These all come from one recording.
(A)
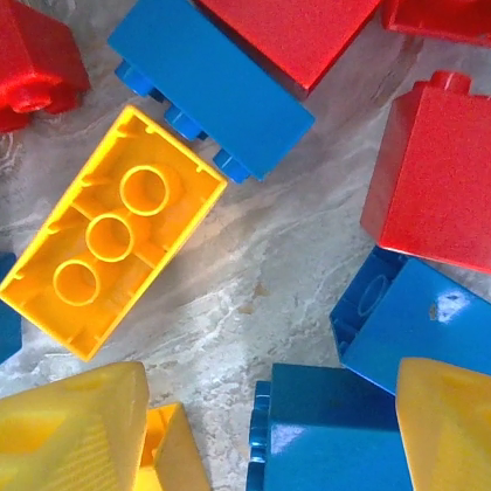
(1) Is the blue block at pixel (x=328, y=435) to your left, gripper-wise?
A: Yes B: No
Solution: B
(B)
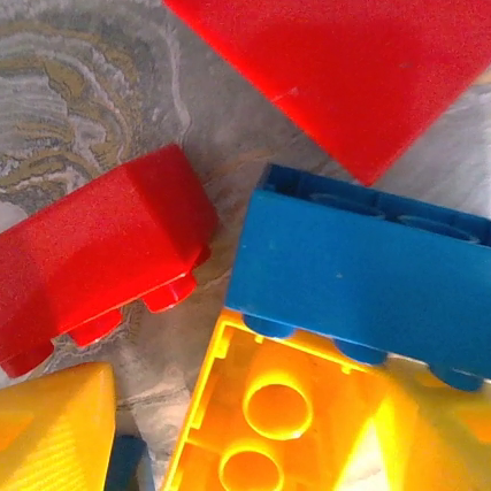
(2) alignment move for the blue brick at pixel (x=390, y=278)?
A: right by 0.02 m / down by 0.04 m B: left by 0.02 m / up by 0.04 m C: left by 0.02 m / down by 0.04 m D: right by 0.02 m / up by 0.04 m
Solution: D
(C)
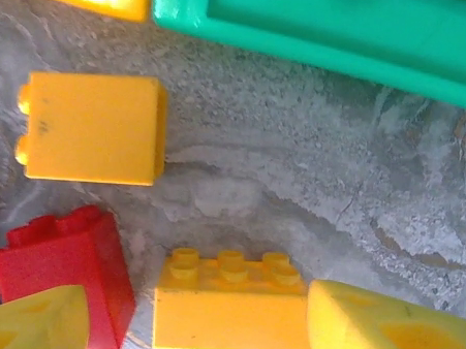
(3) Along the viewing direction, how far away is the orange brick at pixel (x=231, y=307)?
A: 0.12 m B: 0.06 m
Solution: A
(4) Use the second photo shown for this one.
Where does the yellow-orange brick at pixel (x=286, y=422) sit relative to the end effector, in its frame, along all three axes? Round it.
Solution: Right by 0.01 m / down by 0.00 m / back by 0.01 m.
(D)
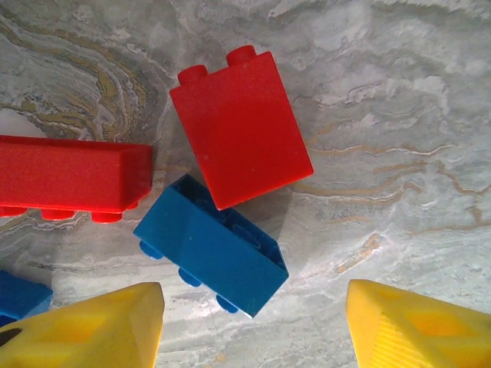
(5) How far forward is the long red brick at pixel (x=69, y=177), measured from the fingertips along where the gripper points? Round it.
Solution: 0.01 m.
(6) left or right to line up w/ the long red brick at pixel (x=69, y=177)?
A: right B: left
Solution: B
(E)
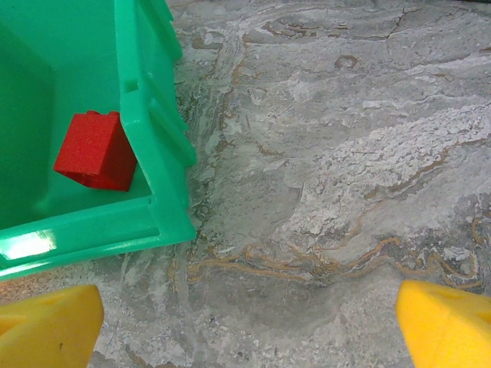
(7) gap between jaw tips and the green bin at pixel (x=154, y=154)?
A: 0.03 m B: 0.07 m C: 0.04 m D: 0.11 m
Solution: B
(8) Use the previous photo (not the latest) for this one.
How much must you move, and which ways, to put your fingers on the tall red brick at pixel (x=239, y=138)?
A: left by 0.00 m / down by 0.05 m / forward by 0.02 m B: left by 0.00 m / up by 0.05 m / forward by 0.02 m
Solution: B
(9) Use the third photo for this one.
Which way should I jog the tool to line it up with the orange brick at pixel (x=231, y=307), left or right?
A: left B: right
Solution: B
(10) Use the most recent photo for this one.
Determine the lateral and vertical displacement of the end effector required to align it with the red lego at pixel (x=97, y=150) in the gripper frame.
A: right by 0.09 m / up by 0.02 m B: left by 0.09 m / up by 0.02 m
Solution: B
